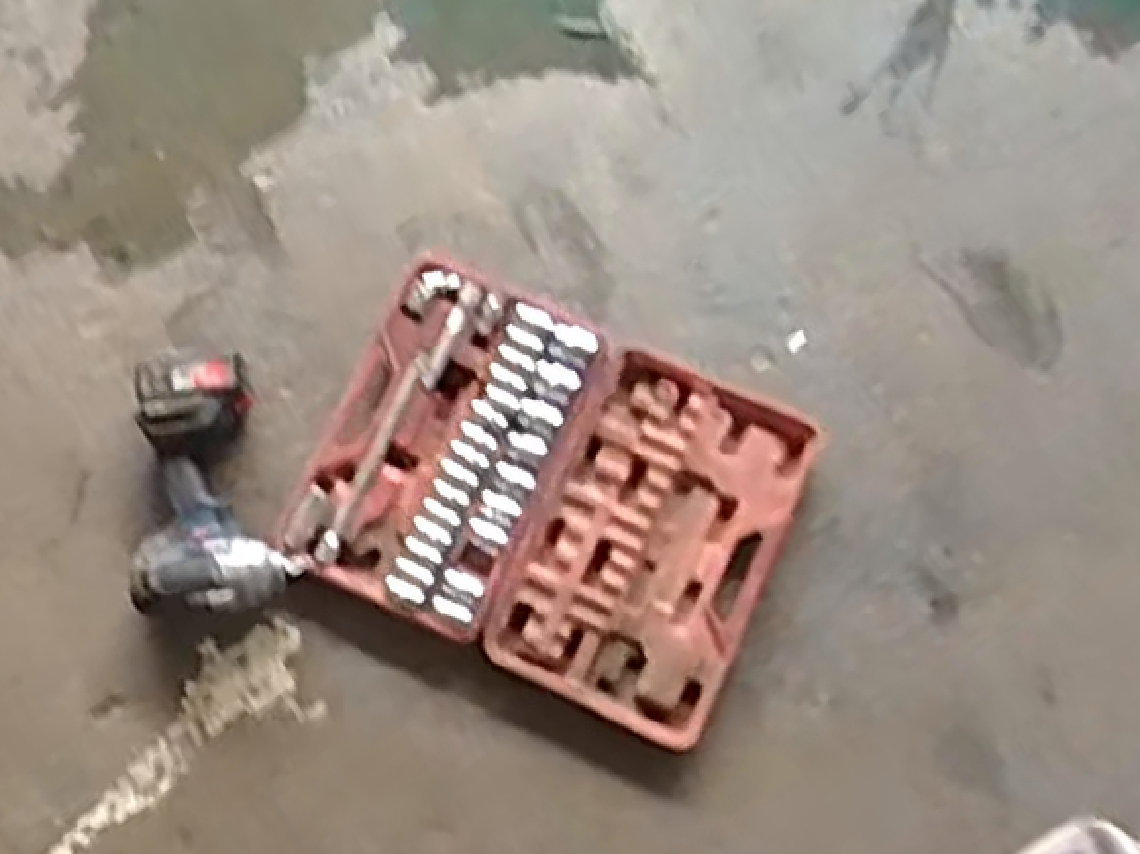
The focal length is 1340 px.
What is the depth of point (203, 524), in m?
1.38
